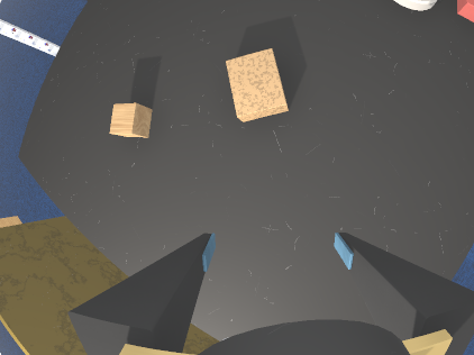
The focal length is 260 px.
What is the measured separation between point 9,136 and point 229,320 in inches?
96.16

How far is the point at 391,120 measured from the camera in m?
0.254

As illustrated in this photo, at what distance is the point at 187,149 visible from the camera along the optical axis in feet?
1.037

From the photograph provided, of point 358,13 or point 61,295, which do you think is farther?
point 61,295

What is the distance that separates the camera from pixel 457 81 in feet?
0.746

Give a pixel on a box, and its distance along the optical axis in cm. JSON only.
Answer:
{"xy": [257, 86], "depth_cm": 26.4}

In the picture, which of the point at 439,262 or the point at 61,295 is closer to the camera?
the point at 439,262

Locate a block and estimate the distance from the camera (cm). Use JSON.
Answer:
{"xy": [131, 120], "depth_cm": 29.4}

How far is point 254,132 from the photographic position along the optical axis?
295mm

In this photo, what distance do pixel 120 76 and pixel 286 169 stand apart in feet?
0.916

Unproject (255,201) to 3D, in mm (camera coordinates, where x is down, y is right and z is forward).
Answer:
(28, 21, 296)

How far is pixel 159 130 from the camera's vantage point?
32.6cm

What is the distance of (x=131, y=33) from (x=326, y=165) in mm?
350

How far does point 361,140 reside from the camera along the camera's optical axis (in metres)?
0.264

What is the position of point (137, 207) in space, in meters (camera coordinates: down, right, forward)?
(0.040, -0.137, 0.337)

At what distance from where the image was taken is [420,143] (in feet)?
0.805

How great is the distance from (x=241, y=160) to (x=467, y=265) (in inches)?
51.52

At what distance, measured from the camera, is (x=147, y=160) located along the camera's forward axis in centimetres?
33.1

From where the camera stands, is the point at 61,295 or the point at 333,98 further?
the point at 61,295
